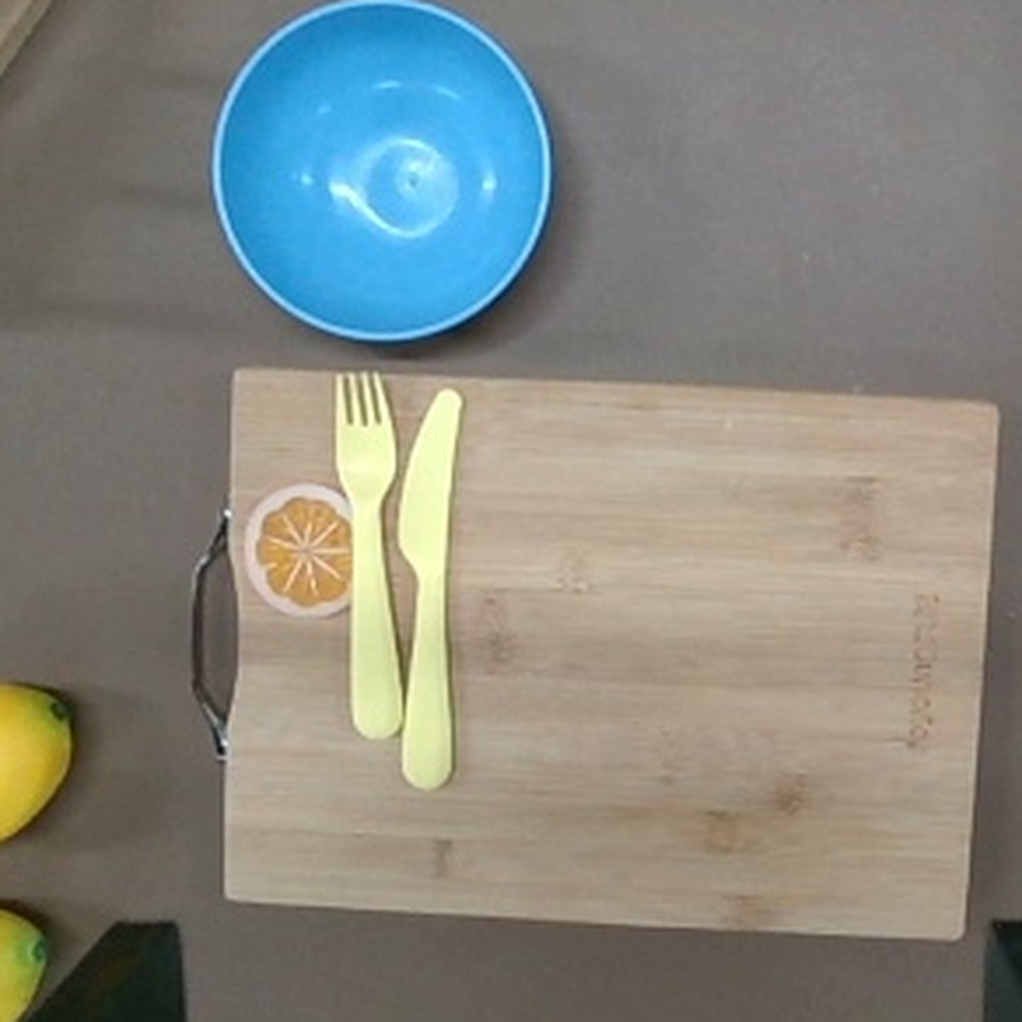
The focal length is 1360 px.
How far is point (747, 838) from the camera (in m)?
0.588
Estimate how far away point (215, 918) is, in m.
0.608
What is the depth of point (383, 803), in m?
0.591
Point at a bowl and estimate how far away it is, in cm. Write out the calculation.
Position in the image: (386, 152)
Opposite edges: (215, 169), (547, 169)
Apparent span = 547 - 215 = 332 px
True span ≈ 13.1 cm
Depth = focal length × true span / apparent span = 1360 × 13.1 / 332 = 53.7 cm
